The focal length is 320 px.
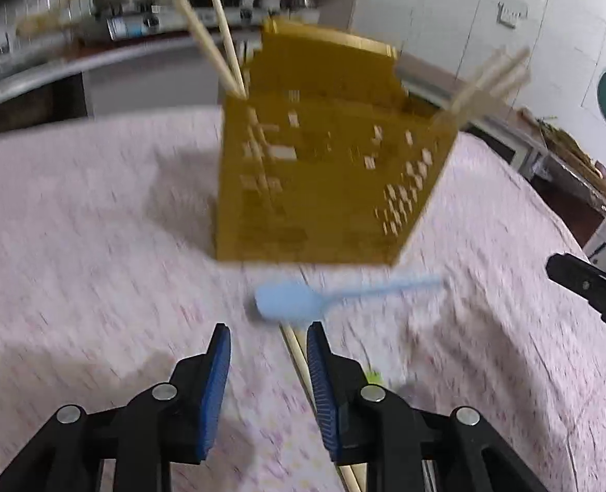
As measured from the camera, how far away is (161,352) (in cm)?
17.8

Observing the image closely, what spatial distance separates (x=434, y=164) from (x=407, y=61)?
1341 millimetres

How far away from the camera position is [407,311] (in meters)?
0.25

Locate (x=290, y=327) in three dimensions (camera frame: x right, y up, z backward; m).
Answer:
(-0.008, -0.055, -0.213)

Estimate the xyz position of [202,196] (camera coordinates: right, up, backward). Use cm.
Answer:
(-9.2, 4.7, -28.6)

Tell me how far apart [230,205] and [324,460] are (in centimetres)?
16.9

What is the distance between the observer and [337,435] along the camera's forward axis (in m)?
0.07

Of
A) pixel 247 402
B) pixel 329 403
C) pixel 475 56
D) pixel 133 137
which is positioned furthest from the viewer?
pixel 475 56

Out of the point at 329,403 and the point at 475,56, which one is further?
the point at 475,56

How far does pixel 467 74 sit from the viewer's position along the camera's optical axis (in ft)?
4.35

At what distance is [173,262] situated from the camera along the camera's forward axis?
8.93 inches

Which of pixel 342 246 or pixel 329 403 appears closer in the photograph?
pixel 329 403

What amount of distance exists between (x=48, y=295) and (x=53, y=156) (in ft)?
0.69

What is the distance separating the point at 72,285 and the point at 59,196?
0.12 meters

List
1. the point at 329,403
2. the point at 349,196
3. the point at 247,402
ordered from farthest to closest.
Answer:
the point at 349,196, the point at 247,402, the point at 329,403

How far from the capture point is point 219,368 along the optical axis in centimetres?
9.2

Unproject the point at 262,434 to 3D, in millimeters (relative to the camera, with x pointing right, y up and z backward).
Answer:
(-21, -107, -159)

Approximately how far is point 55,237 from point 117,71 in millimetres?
814

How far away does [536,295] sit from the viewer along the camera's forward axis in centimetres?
30.1

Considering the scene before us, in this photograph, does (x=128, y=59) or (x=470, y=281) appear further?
(x=128, y=59)

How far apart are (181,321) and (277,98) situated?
15.0cm

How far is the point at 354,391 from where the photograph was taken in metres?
0.08

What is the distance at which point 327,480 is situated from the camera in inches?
5.76
